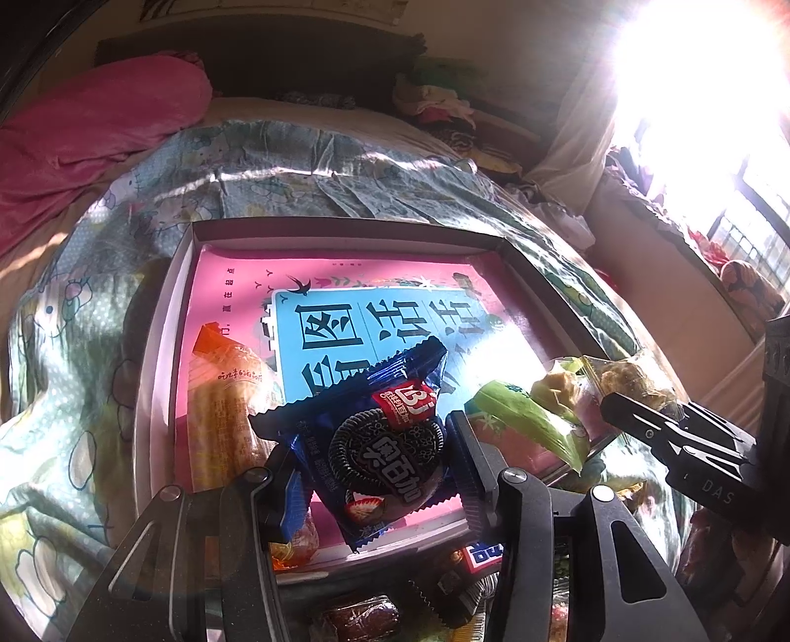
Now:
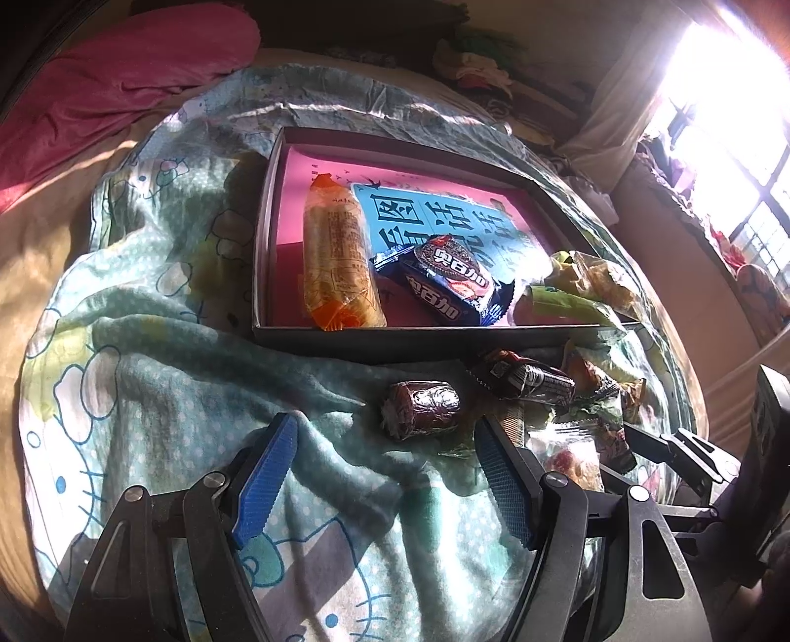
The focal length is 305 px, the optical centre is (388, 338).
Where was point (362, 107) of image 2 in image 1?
[307, 165]
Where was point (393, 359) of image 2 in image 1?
hidden
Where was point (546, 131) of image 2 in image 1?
[512, 159]
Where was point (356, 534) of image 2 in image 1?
out of view
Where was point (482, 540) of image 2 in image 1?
out of view
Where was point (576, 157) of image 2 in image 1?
[545, 181]
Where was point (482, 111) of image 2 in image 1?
[445, 148]
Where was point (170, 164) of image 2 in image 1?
[74, 290]
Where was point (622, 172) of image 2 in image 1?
[593, 189]
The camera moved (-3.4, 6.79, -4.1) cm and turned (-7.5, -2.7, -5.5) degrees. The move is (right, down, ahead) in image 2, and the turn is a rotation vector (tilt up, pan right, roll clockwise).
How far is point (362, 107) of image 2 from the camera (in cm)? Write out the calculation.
Match in image 1: (307, 165)
Lens distortion: too large to triangulate
Estimated depth ≈ 41.0 cm
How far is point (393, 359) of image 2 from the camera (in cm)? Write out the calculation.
Match in image 1: hidden, so can't triangulate
Estimated depth ≈ 14.3 cm
